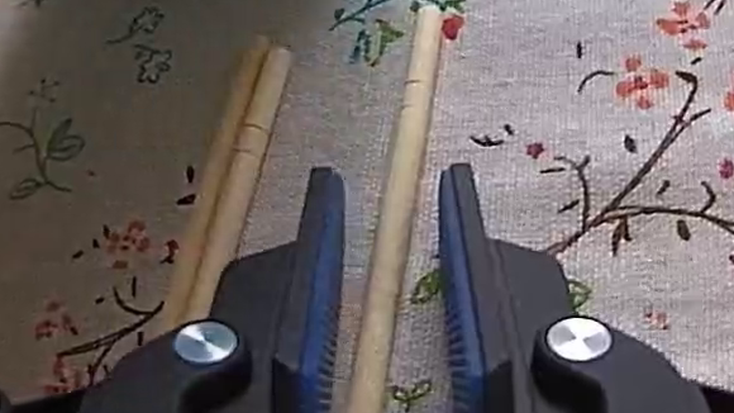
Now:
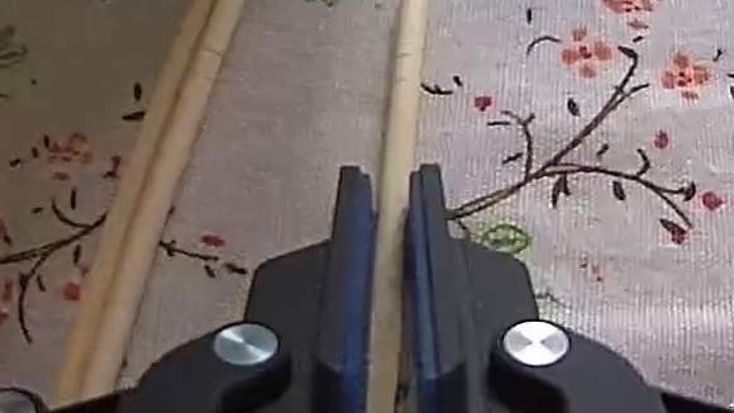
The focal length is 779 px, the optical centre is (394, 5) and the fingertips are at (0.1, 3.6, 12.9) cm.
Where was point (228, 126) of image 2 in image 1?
[278, 201]
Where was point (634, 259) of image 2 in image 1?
[702, 301]
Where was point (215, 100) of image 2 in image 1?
[264, 176]
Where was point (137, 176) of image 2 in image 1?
[191, 260]
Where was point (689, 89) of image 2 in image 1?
out of view
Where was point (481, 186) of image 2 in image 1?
[536, 238]
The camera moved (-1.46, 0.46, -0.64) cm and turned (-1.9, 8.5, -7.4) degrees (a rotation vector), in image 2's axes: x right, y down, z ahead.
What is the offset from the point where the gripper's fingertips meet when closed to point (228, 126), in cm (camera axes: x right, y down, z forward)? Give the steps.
Same point in image 1: (278, 201)
Lens distortion: small
Without the rotation = (278, 201) rotated by (1.9, -8.5, 7.4) degrees = (134, 156)
Shift in x = 134 - 228 = -94 px
Pixels from centre = 134 - 394 = -260 px
Depth = (focal length * move right - pixels from centre * move ahead) / shift = (779 * (-1.46) - (-260) * (-0.64)) / (-94) = (-1137.34 - 166.4) / (-94) = -1303.74 / (-94) = 13.9 cm
Right of the camera = (x - centre x) * depth / focal length = (228 - 394) * 13.9 / 779 = -3.0 cm
Down from the camera = (y - centre y) * depth / focal length = (126 - 5) * 13.9 / 779 = 2.2 cm
From the fingertips = (right, down, depth) - fingertips = (-3.0, 2.2, 13.9) - (0.1, 3.6, 12.9) = (-3.1, -1.4, 1.0) cm
Between the fingers? maybe
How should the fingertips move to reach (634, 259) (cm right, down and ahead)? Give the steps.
Same point in image 1: (702, 301)
Lens distortion: too large to triangulate
Depth ~ 11.9 cm
Right of the camera ~ 3.9 cm
Down from the camera ~ 4.2 cm
From the fingertips = (right, down, depth) - fingertips = (3.9, 4.2, 11.9) - (0.1, 3.6, 12.9) = (3.8, 0.6, -1.0) cm
Between the fingers? maybe
